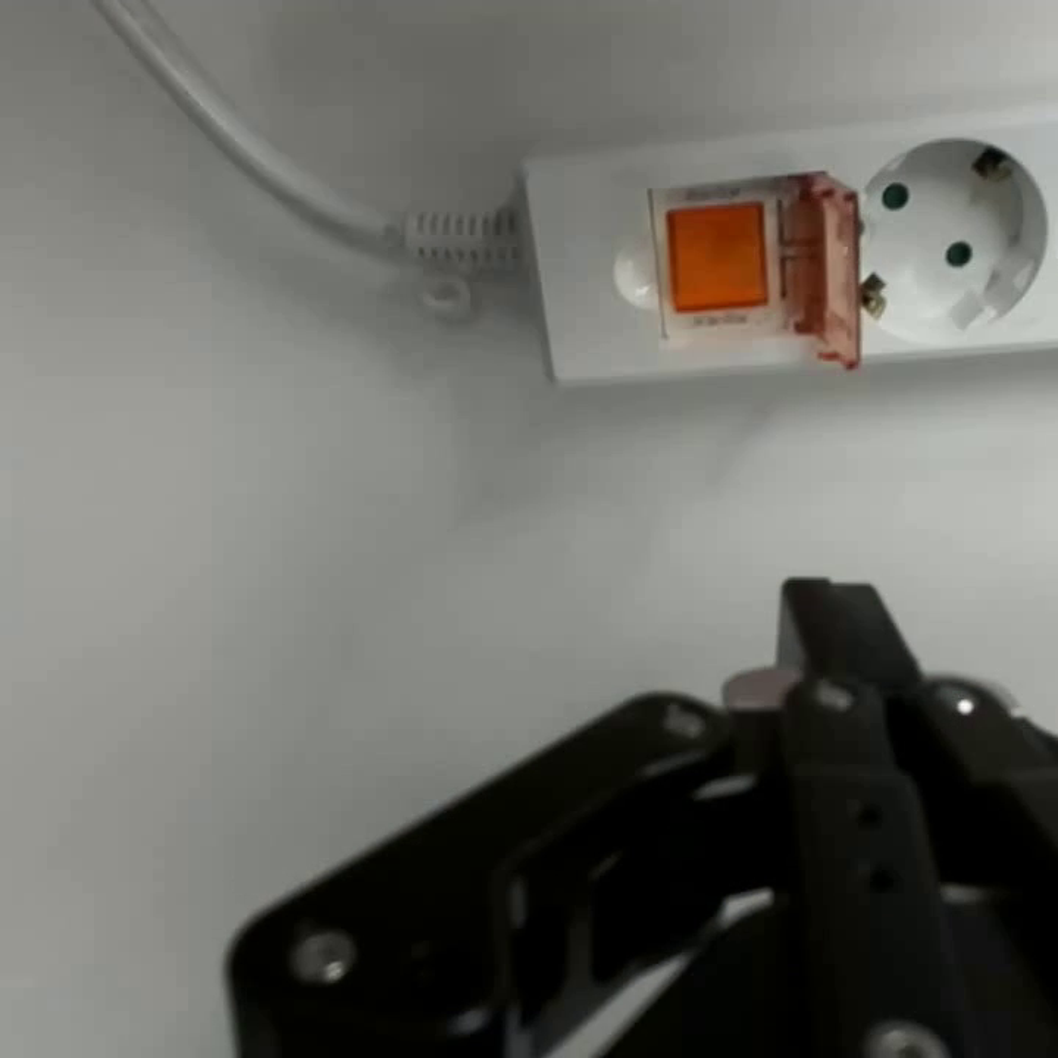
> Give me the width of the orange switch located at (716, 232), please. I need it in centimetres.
approx. 2.1 centimetres
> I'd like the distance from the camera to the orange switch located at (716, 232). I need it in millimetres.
approx. 229 millimetres
